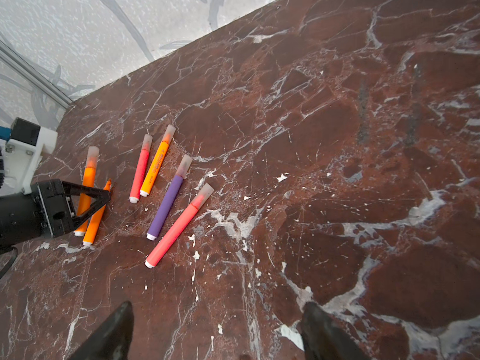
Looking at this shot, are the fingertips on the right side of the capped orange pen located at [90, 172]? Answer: Yes.
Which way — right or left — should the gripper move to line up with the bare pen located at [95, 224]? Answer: Left.
